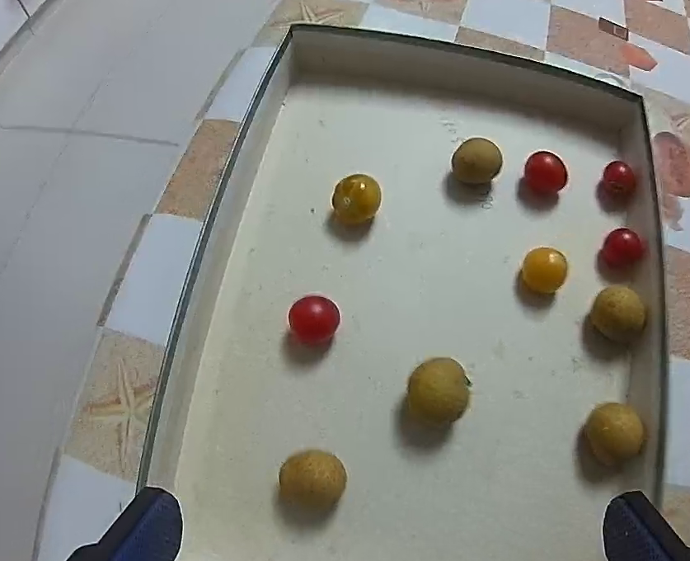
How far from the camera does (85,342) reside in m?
0.838

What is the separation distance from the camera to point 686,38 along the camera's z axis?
32.4cm

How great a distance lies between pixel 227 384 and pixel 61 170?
1.014m

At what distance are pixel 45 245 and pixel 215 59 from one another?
0.559m

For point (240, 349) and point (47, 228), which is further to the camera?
point (47, 228)

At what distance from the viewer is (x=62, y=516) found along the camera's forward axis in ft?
0.653

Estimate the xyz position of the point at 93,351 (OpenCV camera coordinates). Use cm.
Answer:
(-12.6, 3.2, 23.0)

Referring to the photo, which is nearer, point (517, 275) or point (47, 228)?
point (517, 275)

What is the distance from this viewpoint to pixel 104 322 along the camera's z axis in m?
0.237

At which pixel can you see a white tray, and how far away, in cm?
[304,56], 28.4 cm

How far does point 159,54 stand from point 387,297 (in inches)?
45.60

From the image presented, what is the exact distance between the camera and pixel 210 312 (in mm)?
232

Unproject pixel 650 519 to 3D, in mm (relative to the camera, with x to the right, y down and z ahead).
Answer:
(63, 48, 83)

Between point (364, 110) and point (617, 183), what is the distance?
0.145 m

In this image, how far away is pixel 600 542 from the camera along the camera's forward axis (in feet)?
0.612

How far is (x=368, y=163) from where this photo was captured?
26.3cm

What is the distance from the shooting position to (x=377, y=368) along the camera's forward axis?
220 millimetres
